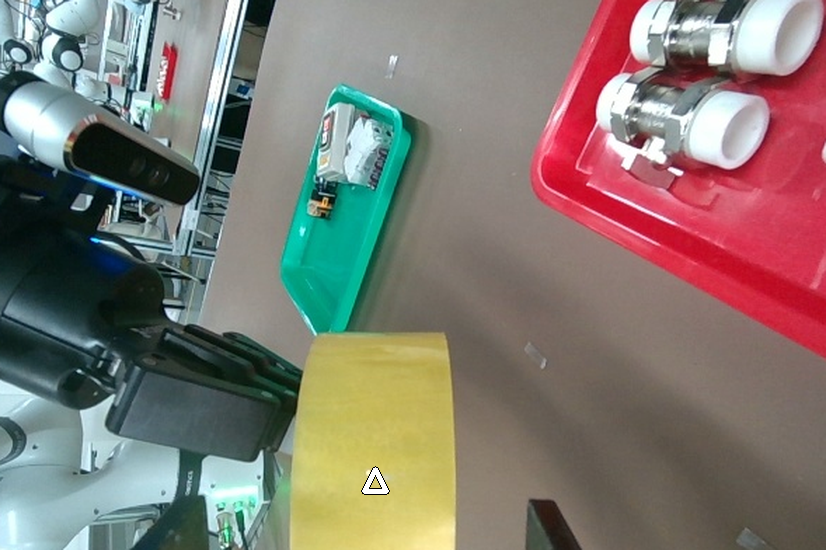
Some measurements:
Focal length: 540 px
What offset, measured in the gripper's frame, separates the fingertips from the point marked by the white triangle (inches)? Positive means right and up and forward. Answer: (+0.0, +0.4, +0.1)
